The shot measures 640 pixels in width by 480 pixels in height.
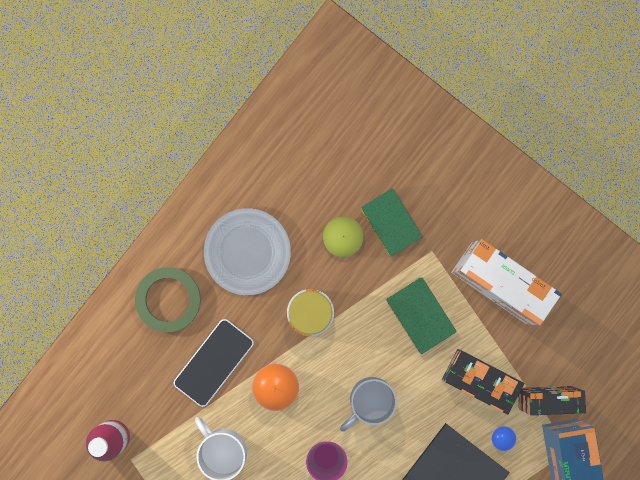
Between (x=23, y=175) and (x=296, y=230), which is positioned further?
(x=23, y=175)

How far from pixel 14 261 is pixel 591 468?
4.649ft

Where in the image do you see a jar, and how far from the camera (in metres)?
(310, 312), 3.146 metres

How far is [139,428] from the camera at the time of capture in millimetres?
3242

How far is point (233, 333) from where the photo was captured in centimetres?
324.0

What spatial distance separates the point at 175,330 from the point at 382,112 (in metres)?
0.522

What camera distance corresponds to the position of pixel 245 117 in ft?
10.696

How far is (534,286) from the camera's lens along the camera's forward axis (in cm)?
304.5

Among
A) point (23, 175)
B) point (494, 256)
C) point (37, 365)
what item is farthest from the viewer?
point (23, 175)

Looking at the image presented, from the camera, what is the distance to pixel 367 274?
10.671 feet

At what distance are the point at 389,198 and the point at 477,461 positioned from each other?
0.476 metres

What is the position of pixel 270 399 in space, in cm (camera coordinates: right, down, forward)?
(-8.4, 27.0, 317.4)

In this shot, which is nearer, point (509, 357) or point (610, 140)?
point (509, 357)

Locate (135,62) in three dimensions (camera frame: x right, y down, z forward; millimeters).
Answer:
(-386, -371, 3912)

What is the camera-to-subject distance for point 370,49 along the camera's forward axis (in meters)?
3.265

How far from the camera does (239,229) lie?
3.250m

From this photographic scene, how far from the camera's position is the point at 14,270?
389.7cm

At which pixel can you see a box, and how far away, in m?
[552,400], 3.069 m

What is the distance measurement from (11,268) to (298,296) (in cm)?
96.5
